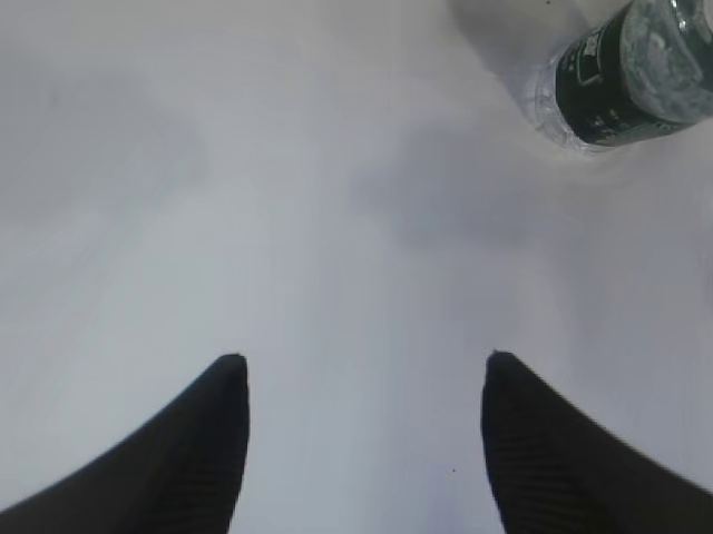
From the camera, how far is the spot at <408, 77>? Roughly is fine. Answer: About 28 cm
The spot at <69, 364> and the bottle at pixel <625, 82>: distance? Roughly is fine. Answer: About 27 cm
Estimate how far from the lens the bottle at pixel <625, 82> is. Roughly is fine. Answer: About 22 cm
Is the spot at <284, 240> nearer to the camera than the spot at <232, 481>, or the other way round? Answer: The spot at <232, 481>
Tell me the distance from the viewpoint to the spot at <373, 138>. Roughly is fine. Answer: About 28 cm
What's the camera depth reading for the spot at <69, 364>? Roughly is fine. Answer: About 26 cm
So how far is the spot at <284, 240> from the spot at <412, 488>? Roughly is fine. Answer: About 14 cm
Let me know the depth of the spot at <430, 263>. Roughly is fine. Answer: About 28 cm
